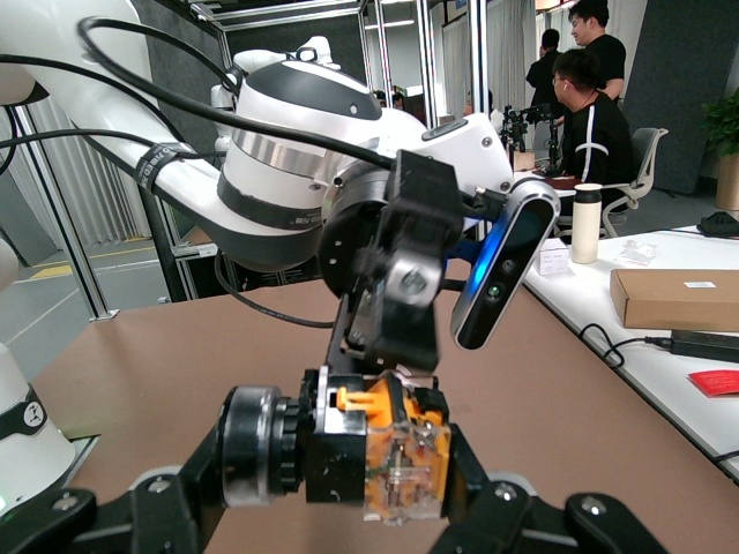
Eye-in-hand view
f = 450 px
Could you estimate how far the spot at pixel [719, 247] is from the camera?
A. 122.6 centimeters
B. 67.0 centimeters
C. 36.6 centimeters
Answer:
A
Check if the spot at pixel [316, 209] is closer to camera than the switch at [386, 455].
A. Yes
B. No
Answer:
B
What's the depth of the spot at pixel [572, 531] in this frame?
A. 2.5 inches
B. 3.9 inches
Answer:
B
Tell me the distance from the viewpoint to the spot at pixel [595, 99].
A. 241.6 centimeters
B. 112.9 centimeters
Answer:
A
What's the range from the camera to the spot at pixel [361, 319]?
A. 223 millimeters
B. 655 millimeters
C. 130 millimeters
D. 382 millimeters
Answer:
A
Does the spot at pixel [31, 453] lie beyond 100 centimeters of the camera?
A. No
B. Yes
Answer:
A
